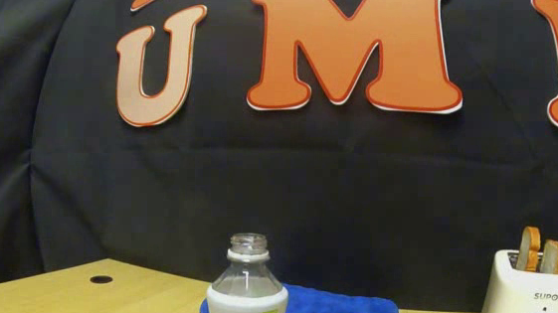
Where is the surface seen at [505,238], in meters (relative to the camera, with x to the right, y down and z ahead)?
(0.355, 0.127, 0.390)

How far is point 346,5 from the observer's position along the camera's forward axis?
1.651 ft

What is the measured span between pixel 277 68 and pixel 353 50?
0.136 metres

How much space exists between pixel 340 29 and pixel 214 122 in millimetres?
297

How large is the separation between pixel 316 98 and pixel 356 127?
0.086m

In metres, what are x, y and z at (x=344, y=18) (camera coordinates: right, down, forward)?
(0.108, -0.278, 0.501)

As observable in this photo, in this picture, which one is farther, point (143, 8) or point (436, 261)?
point (143, 8)

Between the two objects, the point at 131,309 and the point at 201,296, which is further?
the point at 201,296

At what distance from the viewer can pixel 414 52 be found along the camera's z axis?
45.2cm

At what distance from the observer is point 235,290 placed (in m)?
0.204

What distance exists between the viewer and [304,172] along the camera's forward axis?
52.3cm

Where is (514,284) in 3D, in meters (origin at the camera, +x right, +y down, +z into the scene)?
(0.251, 0.139, 0.242)

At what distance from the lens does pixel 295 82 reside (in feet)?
1.732

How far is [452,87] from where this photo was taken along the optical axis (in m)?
0.428

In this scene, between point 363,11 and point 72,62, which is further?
point 72,62

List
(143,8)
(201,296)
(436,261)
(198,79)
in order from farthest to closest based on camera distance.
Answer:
(143,8), (198,79), (201,296), (436,261)

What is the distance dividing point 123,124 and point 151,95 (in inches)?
4.22

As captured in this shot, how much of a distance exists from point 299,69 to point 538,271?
1.678 ft

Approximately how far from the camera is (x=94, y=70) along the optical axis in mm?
767

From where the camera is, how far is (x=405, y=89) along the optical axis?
45.7 cm

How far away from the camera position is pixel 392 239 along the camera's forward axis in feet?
1.527

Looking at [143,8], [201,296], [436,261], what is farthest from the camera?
[143,8]

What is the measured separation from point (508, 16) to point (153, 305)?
839 millimetres
